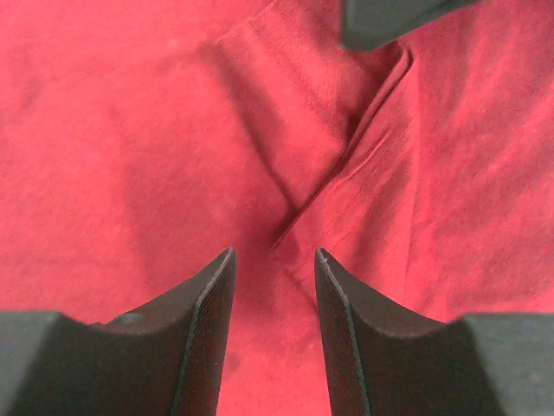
Operator: Which way, and how far, should the hand shift sideways to be centered on the maroon cloth located at (176, 132), in millimeters?
Robot: It's 49mm left.
Operator: Robot, how far forward along the approach axis is the maroon cloth located at (176, 132) from your fingertips, in millimeters?
Robot: About 57mm along the axis.
